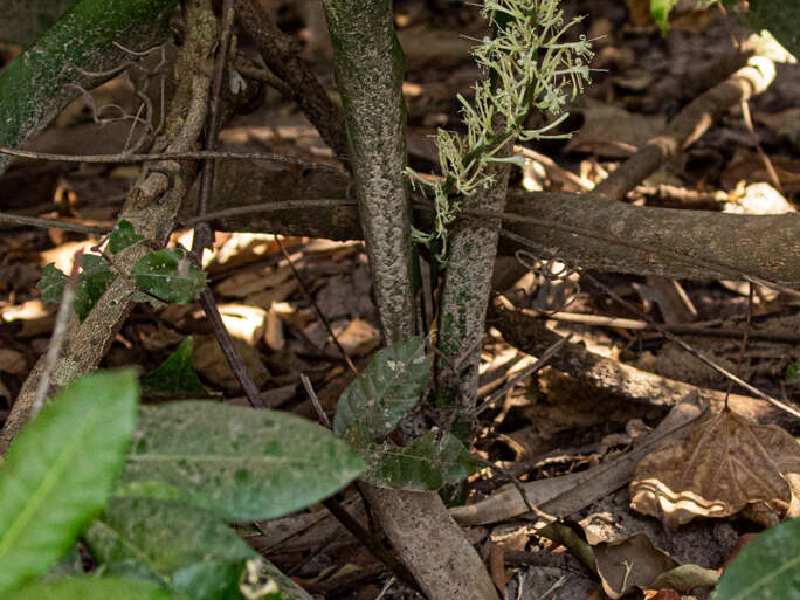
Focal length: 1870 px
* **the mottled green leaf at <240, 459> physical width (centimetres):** 4.0
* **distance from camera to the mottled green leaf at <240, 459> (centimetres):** 67.7
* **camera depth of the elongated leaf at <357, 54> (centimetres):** 88.1
